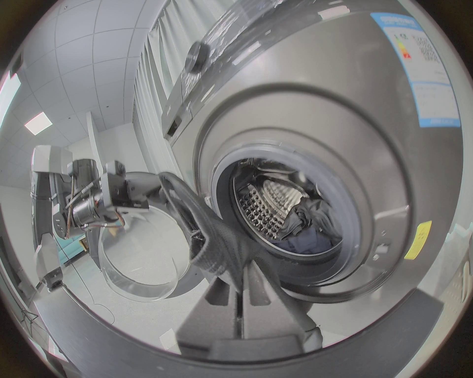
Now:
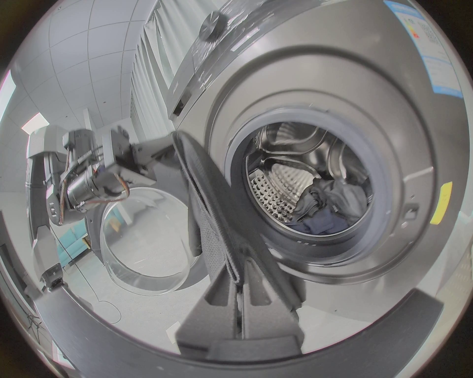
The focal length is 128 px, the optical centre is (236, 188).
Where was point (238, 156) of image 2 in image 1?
[224, 180]
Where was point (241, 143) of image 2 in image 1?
[224, 170]
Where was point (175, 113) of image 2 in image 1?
[169, 133]
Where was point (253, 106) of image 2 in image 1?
[233, 139]
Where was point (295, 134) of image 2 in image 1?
hidden
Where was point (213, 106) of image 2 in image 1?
[200, 134]
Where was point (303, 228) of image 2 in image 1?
[287, 246]
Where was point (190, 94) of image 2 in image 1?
[180, 120]
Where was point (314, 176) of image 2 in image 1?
[302, 195]
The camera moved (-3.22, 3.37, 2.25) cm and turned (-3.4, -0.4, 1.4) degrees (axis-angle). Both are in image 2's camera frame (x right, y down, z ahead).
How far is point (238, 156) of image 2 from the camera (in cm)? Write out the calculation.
Match in image 1: (224, 180)
Lens distortion: small
Without the rotation = (224, 180) rotated by (3.4, 0.4, -1.4) degrees = (225, 173)
Parallax in y = 173 − 156 = 17 px
Pixels from centre = 173 − 188 = -15 px
Depth = (focal length × move down − pixels from centre × move ahead) / parallax = (128 × 3.37 − (-15) × 2.25) / 17 = (431.36 − (-33.75)) / 17 = 465.11 / 17 = 27.4 cm
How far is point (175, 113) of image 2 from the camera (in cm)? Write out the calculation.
Match in image 1: (169, 133)
Lens distortion: too large to triangulate
Estimated depth ≈ 31.4 cm
